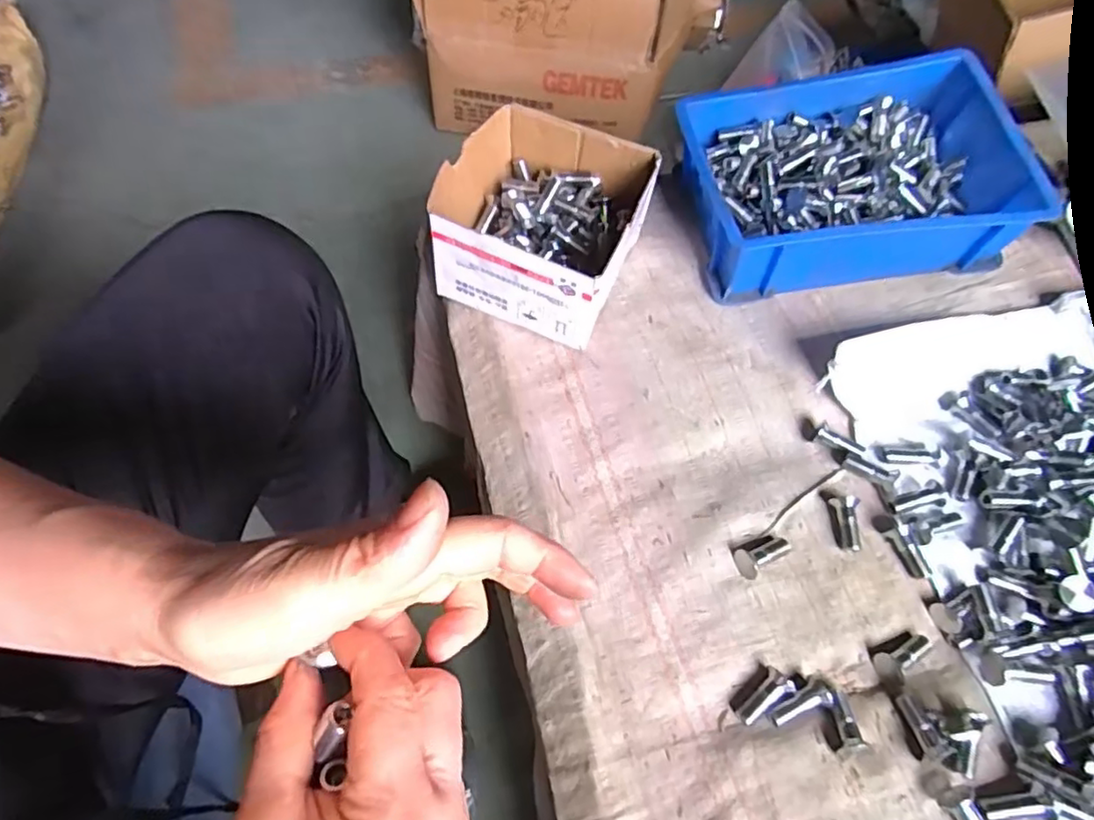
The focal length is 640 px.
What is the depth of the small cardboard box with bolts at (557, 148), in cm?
50.6
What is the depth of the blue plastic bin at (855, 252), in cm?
52.9
